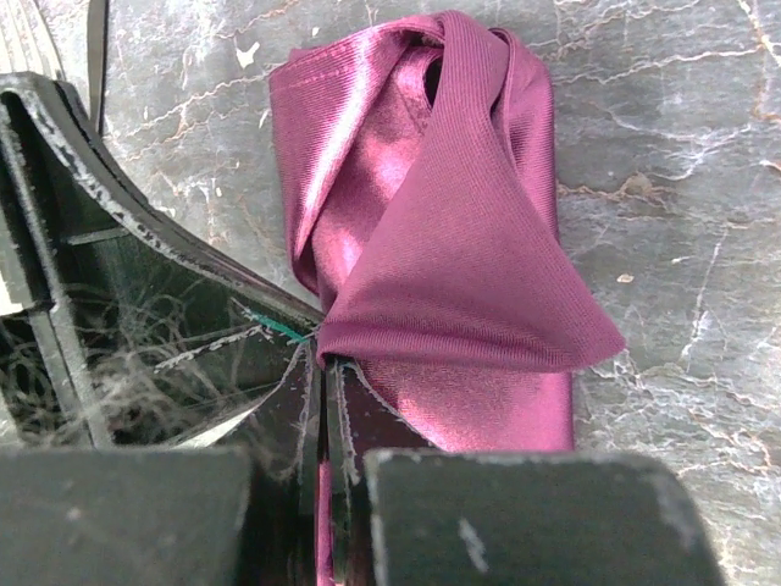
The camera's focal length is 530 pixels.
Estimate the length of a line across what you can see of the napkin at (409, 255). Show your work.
Actual size ≈ 7.9 cm
Opposite edges: (304, 285), (555, 214)
Size in the image = √((555 − 304)² + (285 − 214)²) = 261 px
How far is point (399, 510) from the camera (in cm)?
3.2
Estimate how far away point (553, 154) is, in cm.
13.4
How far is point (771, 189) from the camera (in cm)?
11.2
